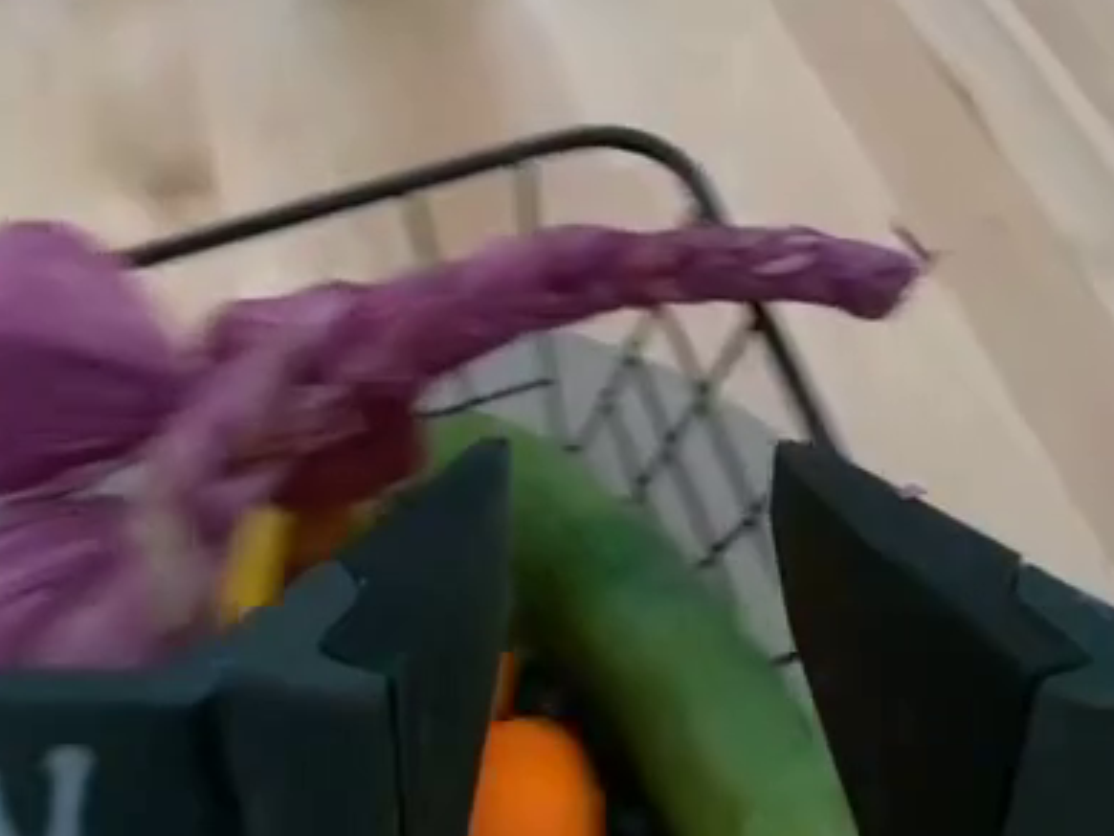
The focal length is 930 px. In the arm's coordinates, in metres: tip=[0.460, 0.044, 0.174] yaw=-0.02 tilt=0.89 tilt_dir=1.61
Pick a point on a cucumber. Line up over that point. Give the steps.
Cucumber: at (650, 644)
Going straight down, the gripper lands at: (642, 660)
Offset right in the image ≈ 0.001 m
Offset up in the image ≈ 0.004 m
Image right, in the arm's axes = (cos(yaw), sin(yaw)) = (cos(-0.02), sin(-0.02)) = (1.000, -0.020)
Image up, in the arm's axes = (-sin(yaw), cos(yaw)) = (0.020, 1.000)
Move = offset right × image right + offset up × image up = 0.001 × (1.000, -0.020) + 0.004 × (0.020, 1.000) = (0.001, 0.004) m
Target = tip + move = (0.460, 0.044) + (0.001, 0.004) = (0.461, 0.048) m
Distance to move = √(0.001² + 0.004²) = 0.004 m
Lined up before the move (within 0.02 m)? 0.004 < 0.02, so yes
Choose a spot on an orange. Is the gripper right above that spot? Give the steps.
Orange: at (538, 788)
Going straight down, the gripper lands at: (642, 660)
Offset right in the image ≈ -0.020 m
Offset up in the image ≈ -0.025 m
Image right, in the arm's axes = (cos(yaw), sin(yaw)) = (cos(-0.02), sin(-0.02)) = (1.000, -0.020)
Image up, in the arm's axes = (-sin(yaw), cos(yaw)) = (0.020, 1.000)
Move = offset right × image right + offset up × image up = -0.020 × (1.000, -0.020) + (-0.025) × (0.020, 1.000) = (-0.021, -0.025) m
Target = tip + move = (0.460, 0.044) + (-0.021, -0.025) = (0.439, 0.019) m
Distance to move = √((-0.021)² + (-0.025)²) = 0.033 m
Lined up (within 0.02 m)? 0.033 ≥ 0.02, so no
